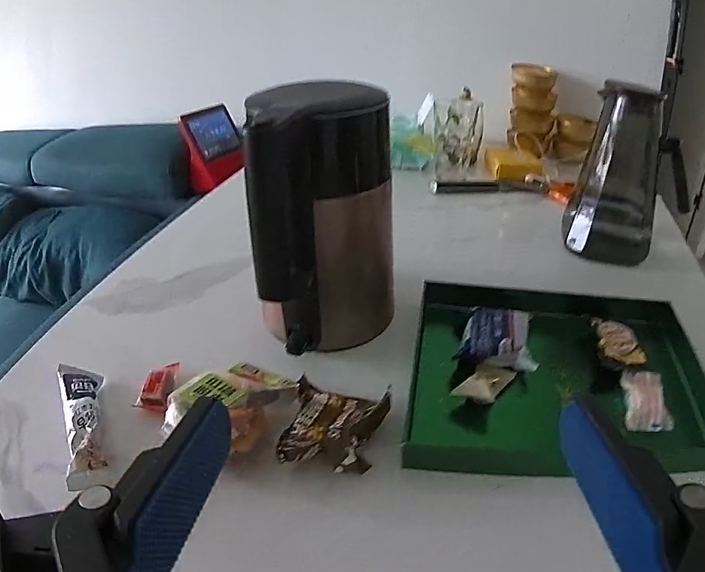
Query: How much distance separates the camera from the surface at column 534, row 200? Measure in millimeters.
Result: 740 millimeters.
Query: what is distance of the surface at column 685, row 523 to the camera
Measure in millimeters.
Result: 59 millimeters.
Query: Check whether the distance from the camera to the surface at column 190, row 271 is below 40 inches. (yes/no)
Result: Yes.
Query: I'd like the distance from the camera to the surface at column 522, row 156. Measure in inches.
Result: 32.4 inches.
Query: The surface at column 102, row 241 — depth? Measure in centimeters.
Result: 106.8 centimeters.
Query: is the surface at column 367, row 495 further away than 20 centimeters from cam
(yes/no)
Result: Yes.
